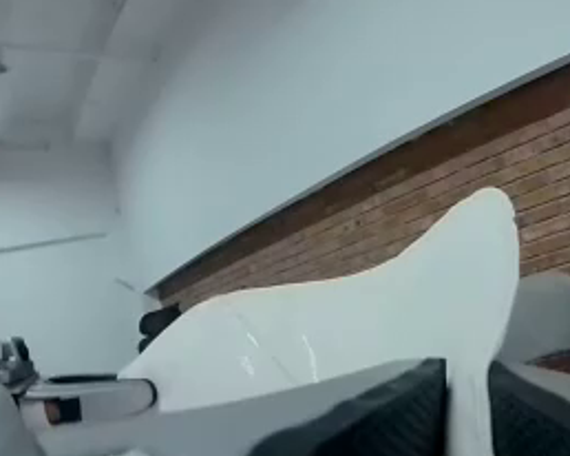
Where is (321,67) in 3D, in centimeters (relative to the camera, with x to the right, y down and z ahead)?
(11.8, -69.8, 141.5)

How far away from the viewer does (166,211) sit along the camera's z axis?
9.544 ft

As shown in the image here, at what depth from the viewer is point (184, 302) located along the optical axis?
340.5 centimetres

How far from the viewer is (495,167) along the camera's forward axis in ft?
3.327

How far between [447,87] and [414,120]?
175 millimetres

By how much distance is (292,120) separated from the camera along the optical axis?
1.601 meters

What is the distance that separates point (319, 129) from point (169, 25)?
196.5cm

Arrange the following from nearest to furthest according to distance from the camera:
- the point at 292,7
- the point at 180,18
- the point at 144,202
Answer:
the point at 292,7
the point at 180,18
the point at 144,202

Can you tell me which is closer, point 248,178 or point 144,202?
point 248,178

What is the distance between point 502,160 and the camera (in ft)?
3.245

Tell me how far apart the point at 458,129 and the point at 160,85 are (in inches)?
98.09

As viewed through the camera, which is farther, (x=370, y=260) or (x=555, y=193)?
(x=370, y=260)

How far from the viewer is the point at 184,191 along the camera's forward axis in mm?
2588

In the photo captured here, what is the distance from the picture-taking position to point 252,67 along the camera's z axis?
179.3 centimetres

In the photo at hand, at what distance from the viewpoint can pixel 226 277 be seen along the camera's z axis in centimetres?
264.8

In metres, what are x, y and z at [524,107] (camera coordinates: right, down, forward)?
(0.785, -0.426, 0.889)

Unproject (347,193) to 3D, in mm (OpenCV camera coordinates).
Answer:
(288, -161, 1591)

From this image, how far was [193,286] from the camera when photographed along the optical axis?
3.165m

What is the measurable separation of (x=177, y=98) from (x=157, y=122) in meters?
0.412

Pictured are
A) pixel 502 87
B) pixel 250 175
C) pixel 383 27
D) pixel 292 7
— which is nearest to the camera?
pixel 502 87

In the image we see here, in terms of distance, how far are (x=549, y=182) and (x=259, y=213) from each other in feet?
4.756

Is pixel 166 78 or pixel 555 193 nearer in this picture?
pixel 555 193

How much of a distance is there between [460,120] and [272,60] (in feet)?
3.345
